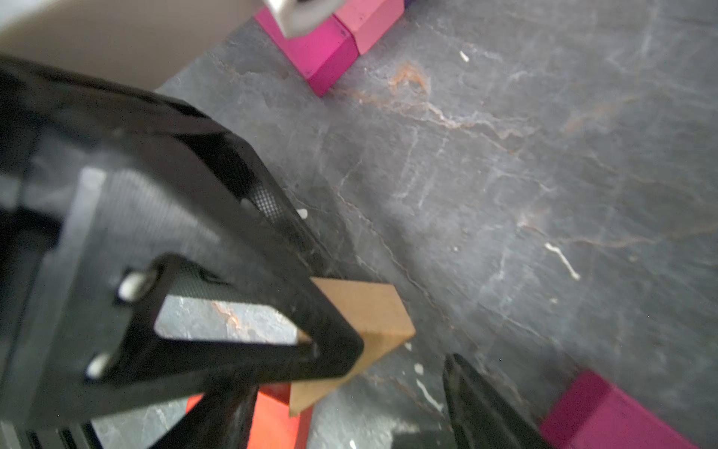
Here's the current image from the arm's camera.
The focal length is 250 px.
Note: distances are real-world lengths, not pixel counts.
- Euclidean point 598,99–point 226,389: 162 millimetres
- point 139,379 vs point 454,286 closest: Point 139,379
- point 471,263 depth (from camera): 106 millimetres
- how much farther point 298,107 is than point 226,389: 66 millimetres
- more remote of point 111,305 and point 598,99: Point 598,99
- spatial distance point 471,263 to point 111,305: 113 millimetres
